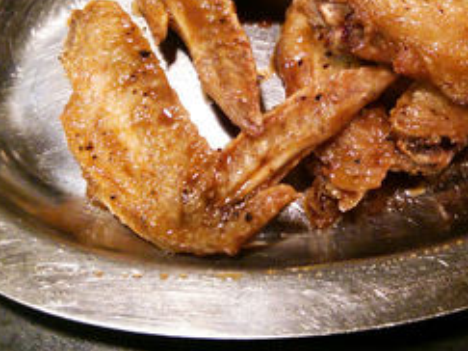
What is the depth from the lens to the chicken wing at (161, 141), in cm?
21.2
